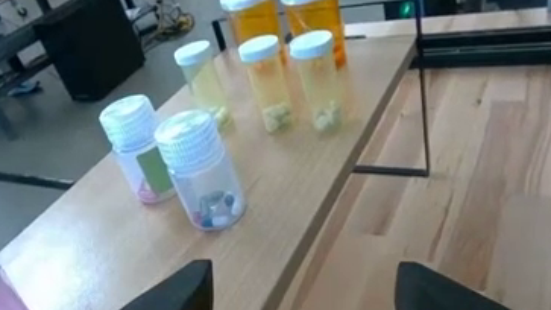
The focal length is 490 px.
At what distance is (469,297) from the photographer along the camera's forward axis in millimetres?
84

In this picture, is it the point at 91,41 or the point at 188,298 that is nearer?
the point at 188,298

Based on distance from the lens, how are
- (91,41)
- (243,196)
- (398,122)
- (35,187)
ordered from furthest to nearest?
1. (91,41)
2. (35,187)
3. (398,122)
4. (243,196)

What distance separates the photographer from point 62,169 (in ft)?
8.07

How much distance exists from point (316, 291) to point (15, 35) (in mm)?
3237

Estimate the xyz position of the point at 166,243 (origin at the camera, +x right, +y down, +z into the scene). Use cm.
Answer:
(-6.2, 5.0, 27.4)

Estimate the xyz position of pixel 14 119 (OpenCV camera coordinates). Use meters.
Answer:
(-1.704, -0.229, 3.199)

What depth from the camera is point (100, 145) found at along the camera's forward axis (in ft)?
8.50

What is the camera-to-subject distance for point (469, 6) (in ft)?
7.46

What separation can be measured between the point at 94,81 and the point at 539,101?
9.683 feet

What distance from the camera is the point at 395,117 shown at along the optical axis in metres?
0.60

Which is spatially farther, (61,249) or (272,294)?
(61,249)

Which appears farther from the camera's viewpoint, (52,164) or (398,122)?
(52,164)

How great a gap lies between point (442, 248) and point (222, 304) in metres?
0.25

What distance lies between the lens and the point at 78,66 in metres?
3.05

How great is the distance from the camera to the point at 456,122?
1.833ft

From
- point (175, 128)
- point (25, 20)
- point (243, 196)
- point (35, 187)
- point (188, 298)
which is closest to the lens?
point (188, 298)

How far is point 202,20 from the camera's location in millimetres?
3787

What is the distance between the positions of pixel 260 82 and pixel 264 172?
0.206ft

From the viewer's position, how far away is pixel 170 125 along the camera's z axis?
0.26 metres

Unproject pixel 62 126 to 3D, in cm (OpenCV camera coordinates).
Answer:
(-125.9, -16.2, 291.0)

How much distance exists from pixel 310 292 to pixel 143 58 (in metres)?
3.31

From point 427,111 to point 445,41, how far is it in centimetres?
15.7
